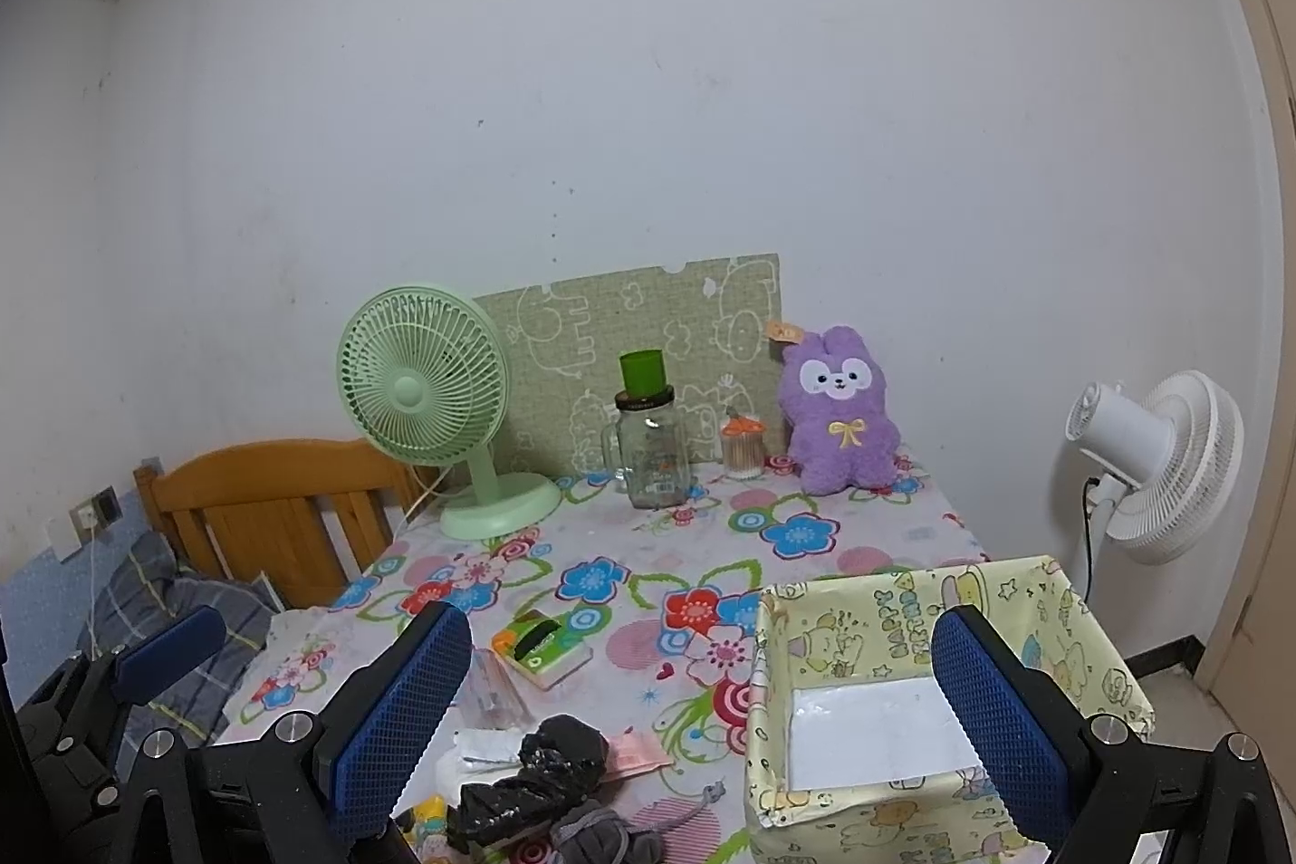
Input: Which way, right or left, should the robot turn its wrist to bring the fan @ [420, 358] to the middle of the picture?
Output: Left.
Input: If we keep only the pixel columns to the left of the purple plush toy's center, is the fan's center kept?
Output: Yes.
